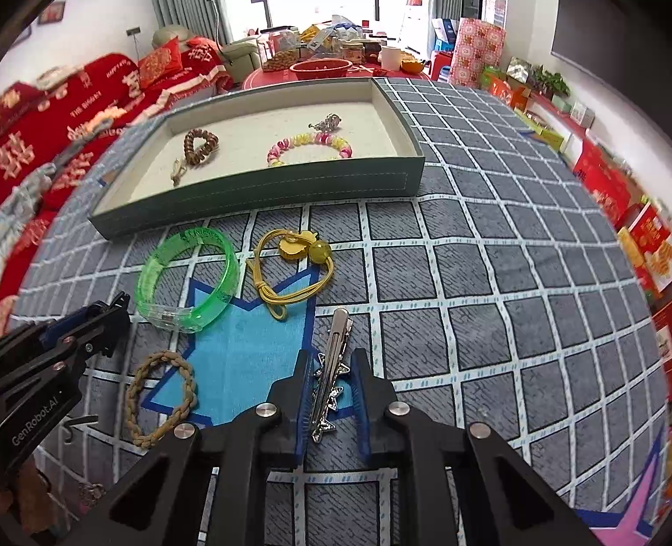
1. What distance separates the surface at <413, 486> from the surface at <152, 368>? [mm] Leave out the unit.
152
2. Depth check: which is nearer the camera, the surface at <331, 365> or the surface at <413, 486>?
surface at <413, 486>
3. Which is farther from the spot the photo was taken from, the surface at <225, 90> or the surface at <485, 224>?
surface at <225, 90>
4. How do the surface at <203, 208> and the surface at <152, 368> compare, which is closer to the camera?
surface at <152, 368>
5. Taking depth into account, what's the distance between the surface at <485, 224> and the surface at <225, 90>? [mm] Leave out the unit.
2439
